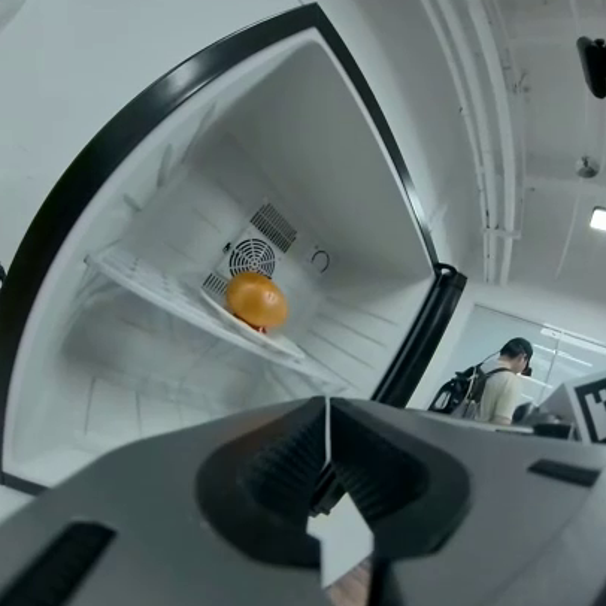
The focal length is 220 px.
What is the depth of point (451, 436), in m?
0.063
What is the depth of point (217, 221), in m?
0.307
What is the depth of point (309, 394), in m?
0.369
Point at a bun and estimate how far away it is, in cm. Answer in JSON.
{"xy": [257, 303], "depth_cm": 25.5}
